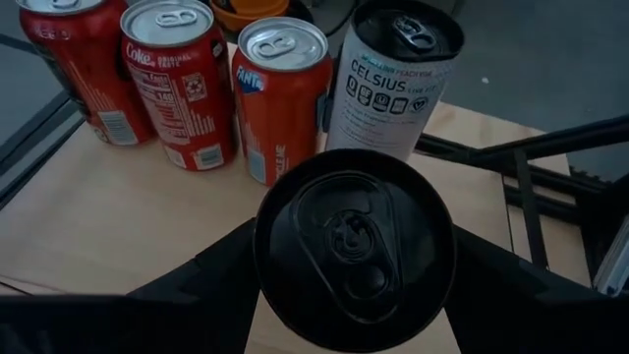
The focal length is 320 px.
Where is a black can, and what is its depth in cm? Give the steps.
Position in the image: (355, 247)
Opposite edges: (254, 250), (455, 250)
Span in the image = 455 - 254 = 201 px
Physical span ≈ 5.4 cm
Distance = focal length × physical span / span in the image = 320 × 5.4 / 201 = 8.6 cm
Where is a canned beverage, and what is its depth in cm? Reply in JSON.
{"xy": [282, 60], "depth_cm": 18.4}
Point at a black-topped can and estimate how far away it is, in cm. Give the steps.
Position in the image: (403, 43)
Opposite edges: (339, 69), (444, 88)
Span in the image = √((444 - 339)² + (88 - 69)²) = 107 px
Physical span ≈ 5.2 cm
Distance = focal length × physical span / span in the image = 320 × 5.2 / 107 = 15.6 cm
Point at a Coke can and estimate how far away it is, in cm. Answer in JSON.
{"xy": [175, 55], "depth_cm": 18.6}
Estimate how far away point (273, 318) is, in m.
0.218
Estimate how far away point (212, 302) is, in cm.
6.2
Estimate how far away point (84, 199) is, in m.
0.256
